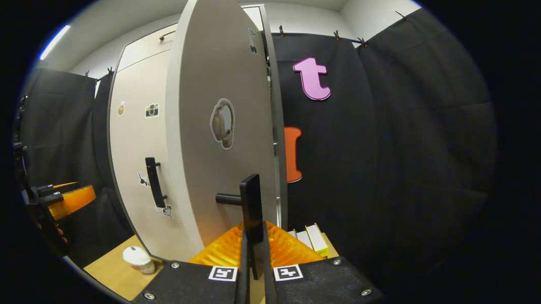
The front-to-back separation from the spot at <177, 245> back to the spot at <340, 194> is 51.3 cm.
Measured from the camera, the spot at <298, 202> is 88.4 cm away.
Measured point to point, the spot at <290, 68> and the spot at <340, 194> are 86.5 cm apart.
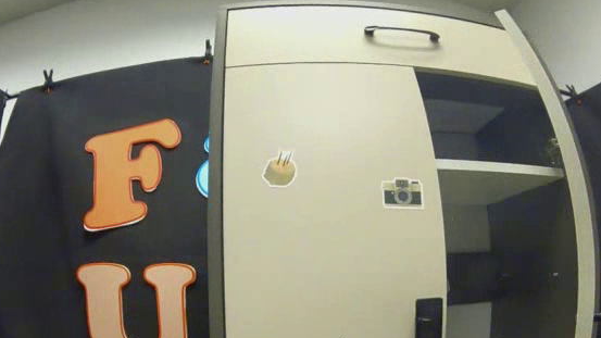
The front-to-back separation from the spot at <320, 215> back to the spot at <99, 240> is 40.7 cm.
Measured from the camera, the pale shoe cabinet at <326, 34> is 49.3 cm away.
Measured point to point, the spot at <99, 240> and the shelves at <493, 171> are 90.5 cm apart.
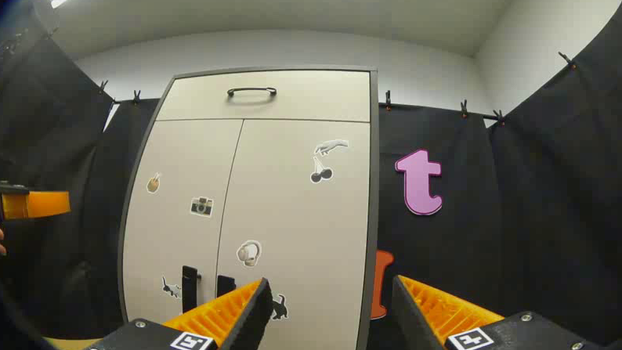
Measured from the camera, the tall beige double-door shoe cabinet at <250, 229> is 44.8 cm away.
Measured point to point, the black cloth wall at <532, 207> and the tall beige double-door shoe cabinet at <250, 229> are 96.7 cm apart.
